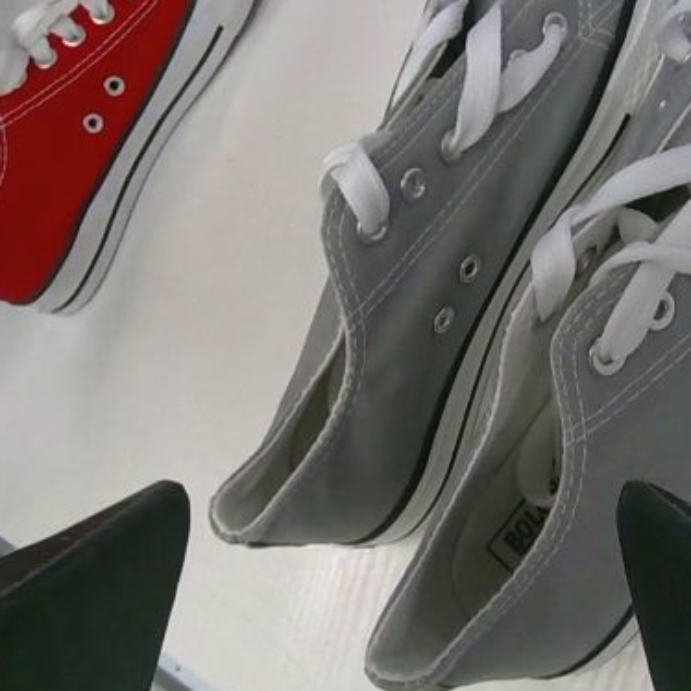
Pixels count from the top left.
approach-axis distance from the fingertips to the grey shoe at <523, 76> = 116 mm
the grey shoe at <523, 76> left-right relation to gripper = right
